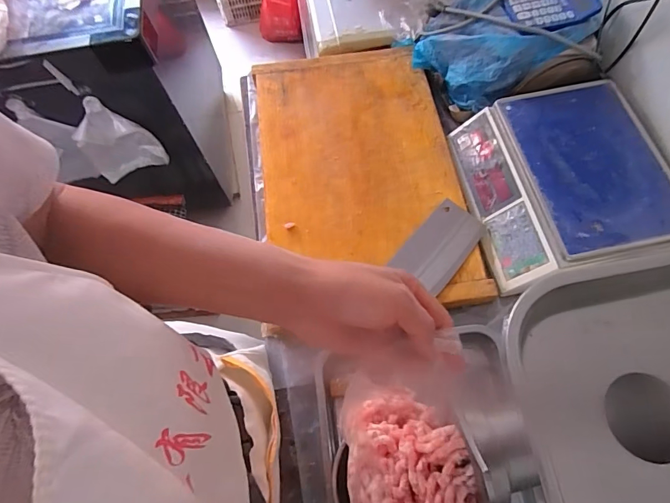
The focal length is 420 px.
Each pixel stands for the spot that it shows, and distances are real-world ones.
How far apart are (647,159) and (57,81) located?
1.28 meters

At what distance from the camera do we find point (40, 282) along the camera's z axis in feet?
0.76

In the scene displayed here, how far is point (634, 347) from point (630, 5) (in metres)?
0.73

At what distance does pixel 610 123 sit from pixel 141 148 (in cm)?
122.5

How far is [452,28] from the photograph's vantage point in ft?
2.72

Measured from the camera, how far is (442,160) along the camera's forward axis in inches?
30.74

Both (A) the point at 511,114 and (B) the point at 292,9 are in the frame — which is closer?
(A) the point at 511,114

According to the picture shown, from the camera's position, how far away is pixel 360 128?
2.704 ft

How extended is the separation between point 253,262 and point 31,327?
5.83 inches

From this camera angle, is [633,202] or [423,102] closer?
[633,202]

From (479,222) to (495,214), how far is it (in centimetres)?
3.0

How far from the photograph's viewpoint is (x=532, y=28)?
0.73 meters

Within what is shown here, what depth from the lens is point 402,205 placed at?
2.437 feet

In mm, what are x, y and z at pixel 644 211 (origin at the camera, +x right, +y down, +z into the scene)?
(475, -61, 608)

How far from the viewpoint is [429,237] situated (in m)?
0.70

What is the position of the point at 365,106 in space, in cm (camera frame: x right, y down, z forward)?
(6.5, -29.8, 85.6)

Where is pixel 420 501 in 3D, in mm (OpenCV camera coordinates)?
(79, 229, 376)

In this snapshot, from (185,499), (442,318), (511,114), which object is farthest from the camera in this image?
(511,114)

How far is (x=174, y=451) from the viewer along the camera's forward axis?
0.29m

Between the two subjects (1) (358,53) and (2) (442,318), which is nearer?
(2) (442,318)

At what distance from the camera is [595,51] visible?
0.76m

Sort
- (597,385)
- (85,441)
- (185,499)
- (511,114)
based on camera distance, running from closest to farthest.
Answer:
(85,441) → (185,499) → (597,385) → (511,114)

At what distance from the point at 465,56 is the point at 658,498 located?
2.490ft
